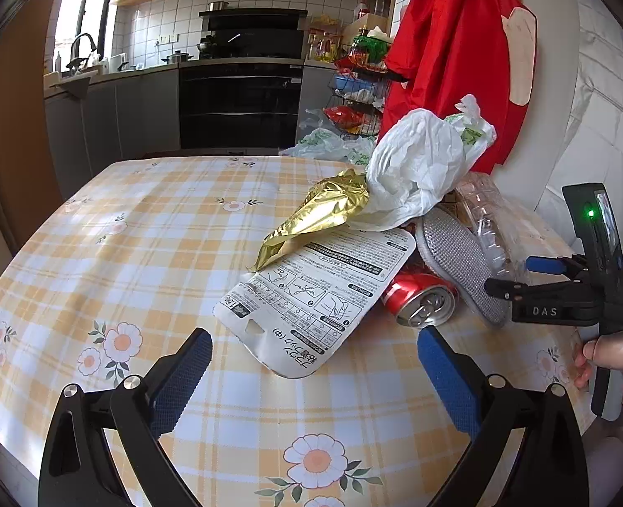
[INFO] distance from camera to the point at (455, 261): 19.3 centimeters
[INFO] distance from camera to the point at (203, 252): 25.5 centimeters
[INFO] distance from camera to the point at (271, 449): 12.3 centimeters
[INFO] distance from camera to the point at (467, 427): 5.6 centimeters
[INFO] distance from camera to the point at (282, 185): 40.1 centimeters
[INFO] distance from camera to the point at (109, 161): 115.7 centimeters
